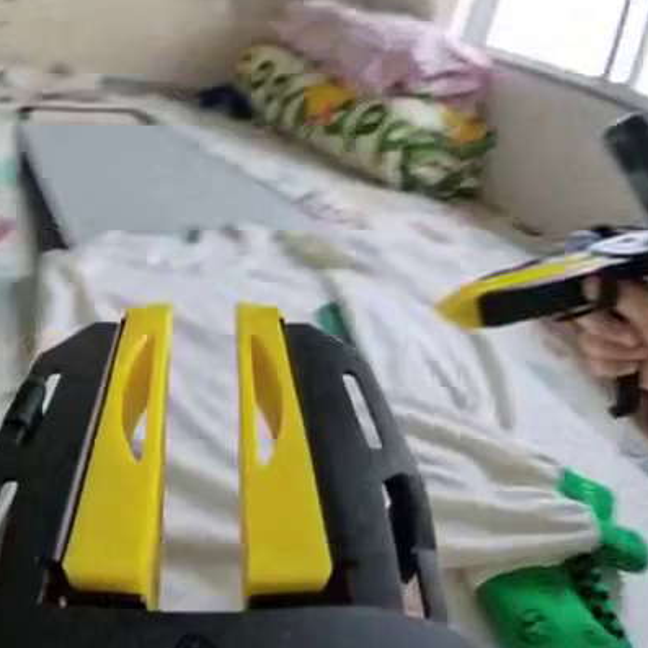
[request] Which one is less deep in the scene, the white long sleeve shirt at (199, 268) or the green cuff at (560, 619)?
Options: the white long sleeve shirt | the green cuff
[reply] the green cuff
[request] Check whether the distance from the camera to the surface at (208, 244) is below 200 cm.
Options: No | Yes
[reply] Yes
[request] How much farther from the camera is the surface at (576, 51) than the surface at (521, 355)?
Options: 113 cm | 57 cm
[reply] 113 cm
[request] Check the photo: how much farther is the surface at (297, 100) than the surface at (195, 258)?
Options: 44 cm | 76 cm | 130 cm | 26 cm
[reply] 130 cm
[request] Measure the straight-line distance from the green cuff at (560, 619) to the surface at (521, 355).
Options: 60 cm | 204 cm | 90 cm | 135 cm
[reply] 60 cm
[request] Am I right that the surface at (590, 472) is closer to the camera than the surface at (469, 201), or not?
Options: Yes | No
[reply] Yes
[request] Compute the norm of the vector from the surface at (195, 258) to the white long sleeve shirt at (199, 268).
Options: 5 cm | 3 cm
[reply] 3 cm
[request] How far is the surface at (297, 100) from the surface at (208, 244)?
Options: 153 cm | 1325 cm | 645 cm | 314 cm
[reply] 153 cm
